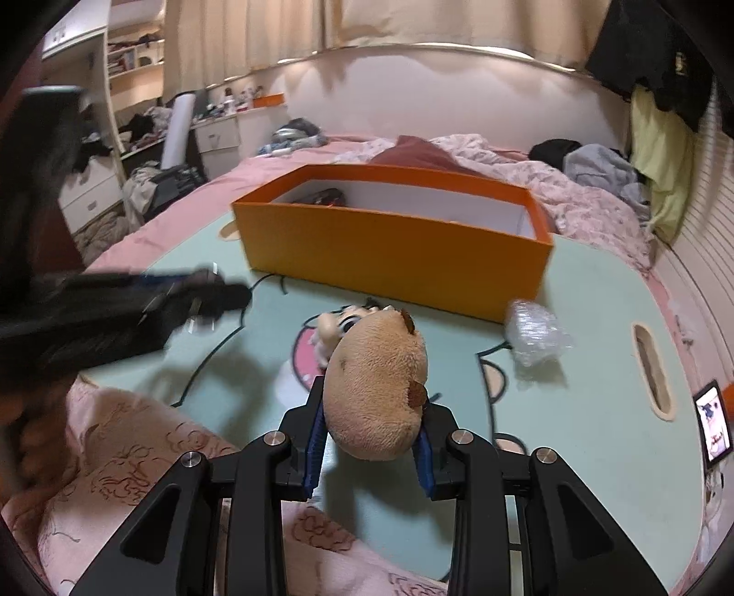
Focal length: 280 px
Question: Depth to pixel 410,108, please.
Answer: 111.3 cm

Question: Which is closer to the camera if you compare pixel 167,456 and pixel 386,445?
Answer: Pixel 386,445

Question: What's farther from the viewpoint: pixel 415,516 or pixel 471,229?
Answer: Pixel 471,229

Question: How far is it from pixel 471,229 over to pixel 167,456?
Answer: 19.9 cm

